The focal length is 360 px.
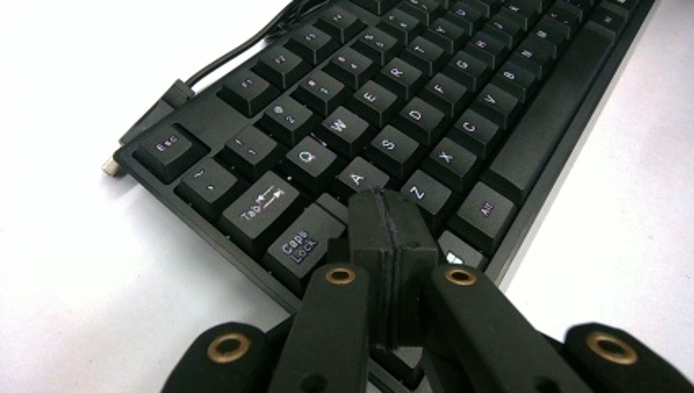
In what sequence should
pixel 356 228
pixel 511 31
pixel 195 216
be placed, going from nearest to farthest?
pixel 356 228 → pixel 195 216 → pixel 511 31

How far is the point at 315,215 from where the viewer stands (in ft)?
0.371

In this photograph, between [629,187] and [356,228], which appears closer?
[356,228]

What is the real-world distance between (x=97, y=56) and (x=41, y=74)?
0.081 ft

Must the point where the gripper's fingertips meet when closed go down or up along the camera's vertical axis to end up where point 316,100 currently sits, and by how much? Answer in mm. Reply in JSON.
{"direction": "up", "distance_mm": 45}

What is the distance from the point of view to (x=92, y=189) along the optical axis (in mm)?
136

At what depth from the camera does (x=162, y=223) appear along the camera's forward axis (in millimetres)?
130

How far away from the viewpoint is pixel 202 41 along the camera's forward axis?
7.23 inches

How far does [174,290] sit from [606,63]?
0.694 feet

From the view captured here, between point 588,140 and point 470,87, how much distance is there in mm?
64

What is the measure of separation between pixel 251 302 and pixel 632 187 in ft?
0.532

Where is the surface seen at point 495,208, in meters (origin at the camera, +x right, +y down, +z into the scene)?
(0.050, 0.004, 0.120)

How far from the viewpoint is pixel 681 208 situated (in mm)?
147

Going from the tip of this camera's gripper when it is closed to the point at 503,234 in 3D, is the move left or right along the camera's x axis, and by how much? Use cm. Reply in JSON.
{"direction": "right", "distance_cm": 4.3}

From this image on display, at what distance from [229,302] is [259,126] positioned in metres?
0.063

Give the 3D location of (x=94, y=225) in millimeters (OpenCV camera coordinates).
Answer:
(-92, 10, 129)

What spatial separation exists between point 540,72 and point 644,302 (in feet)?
0.327

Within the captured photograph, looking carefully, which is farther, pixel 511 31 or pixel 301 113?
pixel 511 31

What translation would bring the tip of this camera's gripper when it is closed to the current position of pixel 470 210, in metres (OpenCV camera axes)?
(0.032, -0.003, 0.005)

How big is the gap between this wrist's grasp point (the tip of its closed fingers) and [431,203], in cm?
2.0

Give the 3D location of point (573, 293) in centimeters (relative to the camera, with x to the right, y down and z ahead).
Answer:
(8.0, 3.5, 12.5)

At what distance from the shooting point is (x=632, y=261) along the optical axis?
133mm

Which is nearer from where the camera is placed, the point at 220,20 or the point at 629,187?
the point at 629,187

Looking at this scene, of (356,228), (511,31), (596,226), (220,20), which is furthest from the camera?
(220,20)

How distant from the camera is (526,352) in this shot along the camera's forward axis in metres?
0.051

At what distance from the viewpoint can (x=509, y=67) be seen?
0.509 feet

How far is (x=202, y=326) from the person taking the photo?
113 mm
